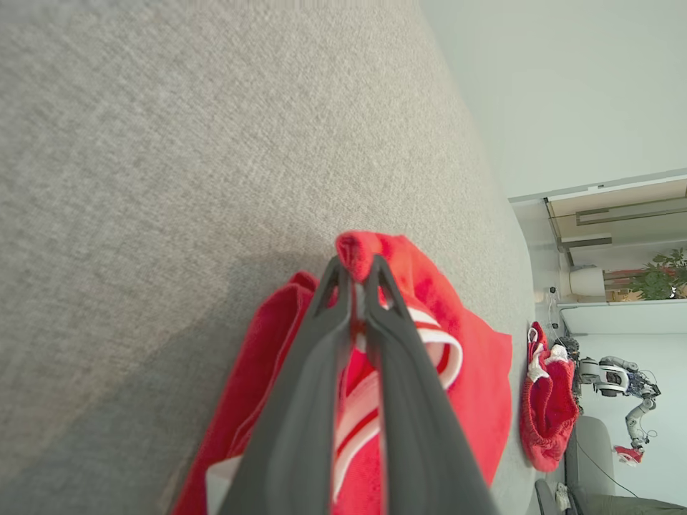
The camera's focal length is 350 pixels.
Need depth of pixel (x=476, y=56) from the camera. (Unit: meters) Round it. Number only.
0.59
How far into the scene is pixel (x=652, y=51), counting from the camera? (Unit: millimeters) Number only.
517
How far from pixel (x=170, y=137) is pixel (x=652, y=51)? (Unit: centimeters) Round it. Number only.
74
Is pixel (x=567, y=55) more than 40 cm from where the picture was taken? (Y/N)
Y
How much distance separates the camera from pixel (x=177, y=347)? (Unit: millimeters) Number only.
102
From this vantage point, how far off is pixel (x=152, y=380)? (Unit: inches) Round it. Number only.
4
